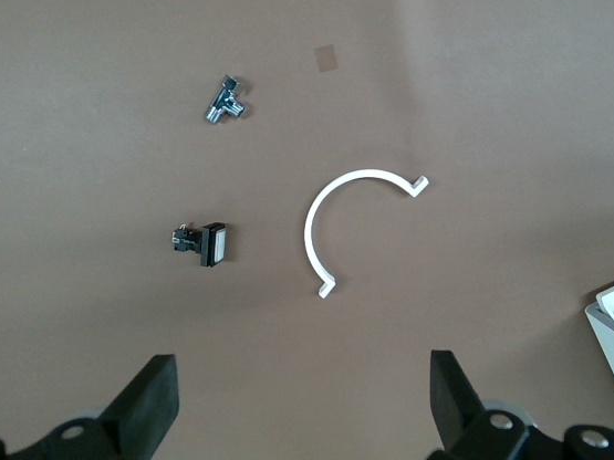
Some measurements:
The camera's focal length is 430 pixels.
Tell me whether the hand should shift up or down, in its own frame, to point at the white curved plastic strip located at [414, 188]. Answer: The gripper should go up.
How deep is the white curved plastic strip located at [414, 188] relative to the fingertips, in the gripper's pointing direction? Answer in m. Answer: 0.368 m from the fingertips.
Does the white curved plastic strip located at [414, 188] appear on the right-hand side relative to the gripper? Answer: Yep.
